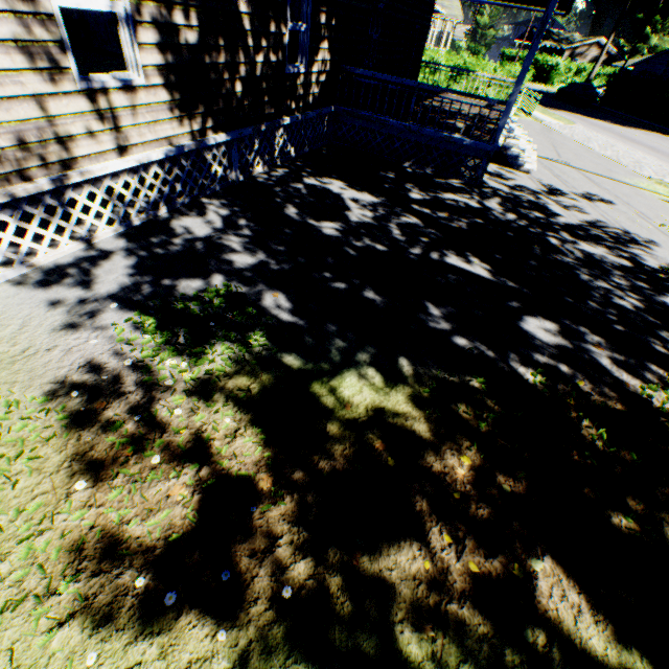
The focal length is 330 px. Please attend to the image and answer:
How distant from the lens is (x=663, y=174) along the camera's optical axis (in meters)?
14.7

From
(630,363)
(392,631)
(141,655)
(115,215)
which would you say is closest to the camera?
(141,655)

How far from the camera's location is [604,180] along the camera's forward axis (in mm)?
12672

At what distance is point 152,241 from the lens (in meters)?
5.48

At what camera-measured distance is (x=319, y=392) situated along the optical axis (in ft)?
12.3

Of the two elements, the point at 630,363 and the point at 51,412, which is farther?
the point at 630,363

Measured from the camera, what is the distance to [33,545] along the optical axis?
2.37 m

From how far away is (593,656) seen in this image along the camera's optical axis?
2.41m

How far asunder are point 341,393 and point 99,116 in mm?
4956

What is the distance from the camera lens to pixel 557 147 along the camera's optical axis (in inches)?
630

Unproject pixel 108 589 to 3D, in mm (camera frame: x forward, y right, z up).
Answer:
(2316, -1567, -1763)

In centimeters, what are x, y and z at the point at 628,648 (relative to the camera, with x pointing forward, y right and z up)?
(247, 218, -232)

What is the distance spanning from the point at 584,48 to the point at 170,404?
89.5 m

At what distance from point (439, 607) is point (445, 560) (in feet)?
1.07

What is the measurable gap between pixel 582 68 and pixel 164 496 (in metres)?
83.7

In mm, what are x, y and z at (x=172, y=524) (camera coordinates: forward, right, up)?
(2648, -1279, -1502)

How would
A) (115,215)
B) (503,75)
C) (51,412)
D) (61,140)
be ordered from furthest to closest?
(503,75)
(115,215)
(61,140)
(51,412)

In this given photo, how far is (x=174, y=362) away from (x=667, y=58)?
63731 millimetres

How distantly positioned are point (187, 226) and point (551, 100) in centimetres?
4173

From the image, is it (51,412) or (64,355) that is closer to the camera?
(51,412)

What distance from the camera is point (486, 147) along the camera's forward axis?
9.24m

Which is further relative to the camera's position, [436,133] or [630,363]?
[436,133]

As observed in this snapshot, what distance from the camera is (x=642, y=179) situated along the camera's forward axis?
13.7 metres
